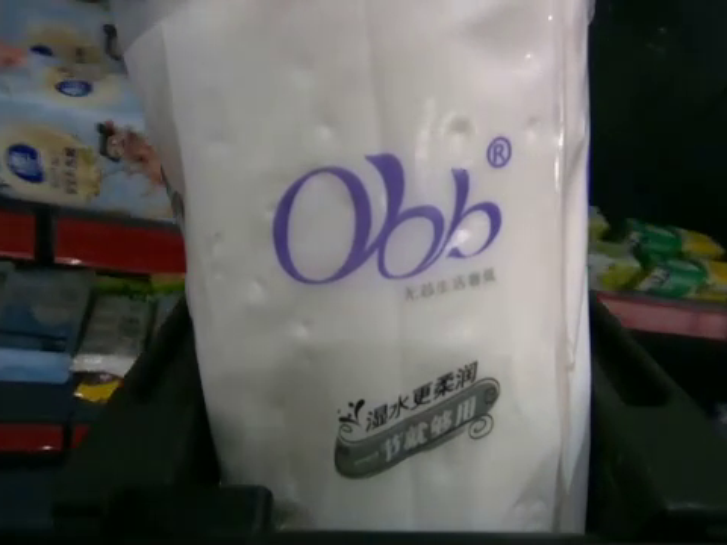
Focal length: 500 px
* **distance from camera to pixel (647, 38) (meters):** 0.718
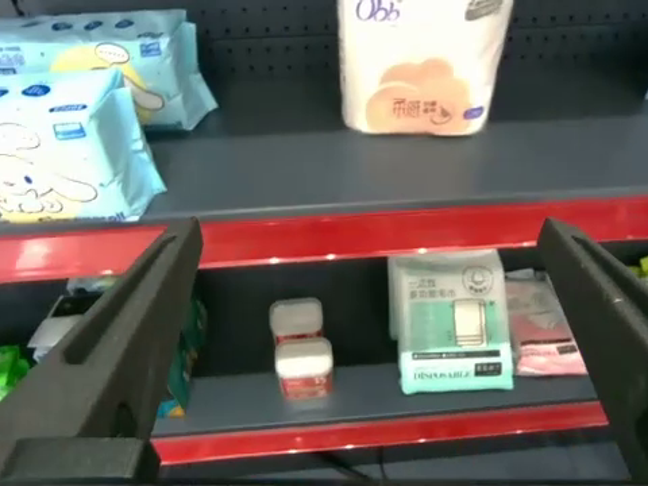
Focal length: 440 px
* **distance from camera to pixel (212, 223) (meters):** 0.375
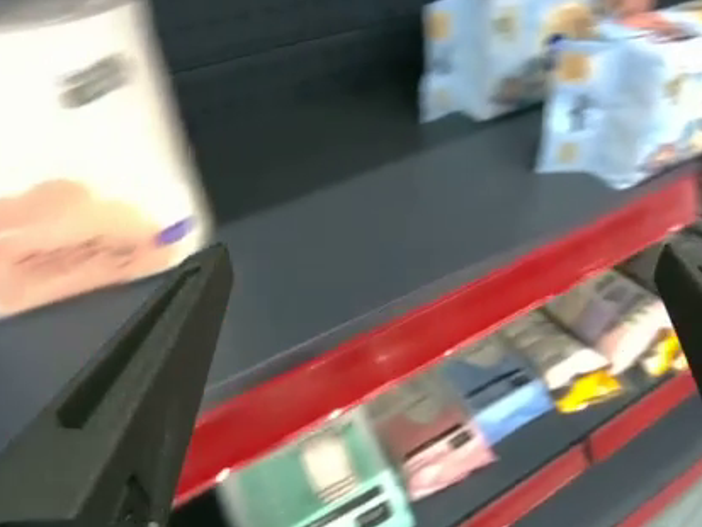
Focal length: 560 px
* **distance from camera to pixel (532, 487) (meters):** 0.670
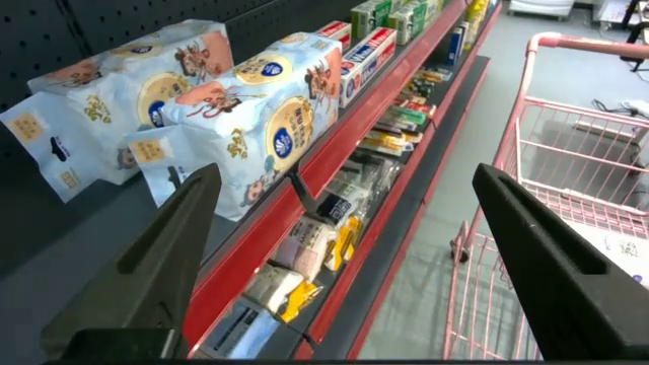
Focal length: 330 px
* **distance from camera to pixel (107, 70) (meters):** 0.328
